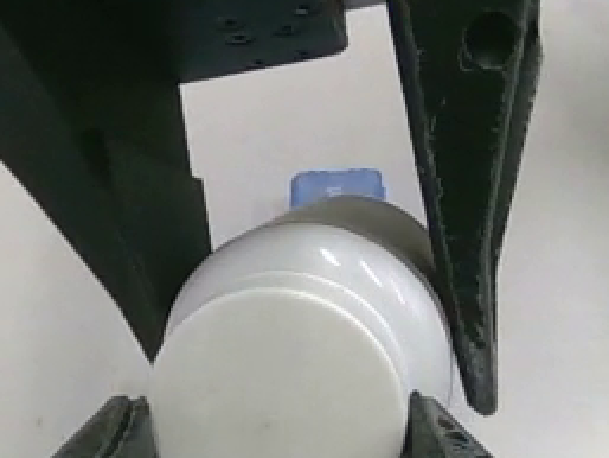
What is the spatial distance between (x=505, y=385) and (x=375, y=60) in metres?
0.184

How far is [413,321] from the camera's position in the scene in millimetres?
148

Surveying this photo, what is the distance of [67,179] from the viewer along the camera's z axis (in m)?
0.156

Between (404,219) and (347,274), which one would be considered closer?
(347,274)

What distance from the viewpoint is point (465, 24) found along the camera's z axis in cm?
13.4

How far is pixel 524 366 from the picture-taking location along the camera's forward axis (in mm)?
374

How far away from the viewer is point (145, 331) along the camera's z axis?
0.567ft

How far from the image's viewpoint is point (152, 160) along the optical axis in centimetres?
18.1

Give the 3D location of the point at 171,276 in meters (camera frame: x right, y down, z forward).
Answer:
(-0.026, 0.009, 0.178)

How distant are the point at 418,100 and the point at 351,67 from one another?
0.332 meters

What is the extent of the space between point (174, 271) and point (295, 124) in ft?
0.915

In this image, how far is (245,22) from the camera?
18.2cm

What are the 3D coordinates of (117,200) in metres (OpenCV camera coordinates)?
(-0.032, -0.005, 0.160)

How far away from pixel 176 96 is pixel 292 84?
268 millimetres

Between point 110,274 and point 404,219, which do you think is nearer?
point 110,274

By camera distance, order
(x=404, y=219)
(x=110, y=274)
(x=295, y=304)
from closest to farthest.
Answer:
(x=295, y=304) → (x=110, y=274) → (x=404, y=219)

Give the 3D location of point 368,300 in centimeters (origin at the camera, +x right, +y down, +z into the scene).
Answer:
(1.0, 1.1, 14.2)

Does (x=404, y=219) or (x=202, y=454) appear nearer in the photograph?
(x=202, y=454)

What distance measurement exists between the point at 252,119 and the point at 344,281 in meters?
0.321

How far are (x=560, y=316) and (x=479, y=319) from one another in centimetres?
23.3

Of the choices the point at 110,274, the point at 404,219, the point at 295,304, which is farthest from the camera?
the point at 404,219

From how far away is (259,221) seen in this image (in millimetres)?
423

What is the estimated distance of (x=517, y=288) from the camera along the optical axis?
0.395 meters
